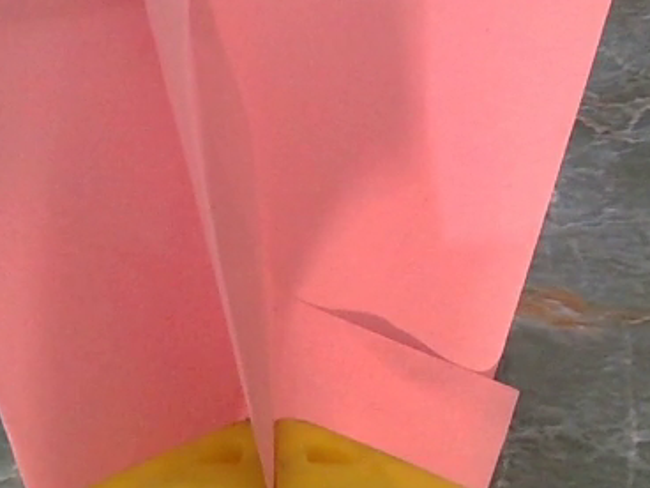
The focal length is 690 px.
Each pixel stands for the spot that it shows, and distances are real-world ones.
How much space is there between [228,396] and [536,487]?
0.051 meters

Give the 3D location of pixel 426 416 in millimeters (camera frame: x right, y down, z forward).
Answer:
(16, 27, 112)

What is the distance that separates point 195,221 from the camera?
0.127 meters

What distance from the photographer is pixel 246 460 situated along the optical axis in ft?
0.261

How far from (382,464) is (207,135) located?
65 mm

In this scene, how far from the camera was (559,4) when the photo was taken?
120 mm

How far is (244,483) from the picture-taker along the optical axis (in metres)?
0.074

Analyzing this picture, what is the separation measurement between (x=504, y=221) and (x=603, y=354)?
0.025 metres

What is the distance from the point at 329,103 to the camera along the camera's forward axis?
0.400 ft

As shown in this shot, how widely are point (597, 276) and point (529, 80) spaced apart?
1.36 inches

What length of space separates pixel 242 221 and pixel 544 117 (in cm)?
5.4

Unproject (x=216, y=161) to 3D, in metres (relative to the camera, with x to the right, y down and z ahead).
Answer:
(-0.019, -0.014, 0.117)

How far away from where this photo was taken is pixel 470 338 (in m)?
0.114

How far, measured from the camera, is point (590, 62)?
119 millimetres

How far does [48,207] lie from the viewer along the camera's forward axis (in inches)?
5.35

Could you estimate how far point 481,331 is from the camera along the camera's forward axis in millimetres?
114

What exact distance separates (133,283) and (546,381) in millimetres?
74

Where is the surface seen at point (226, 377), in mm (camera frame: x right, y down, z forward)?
(-17, 23, 121)
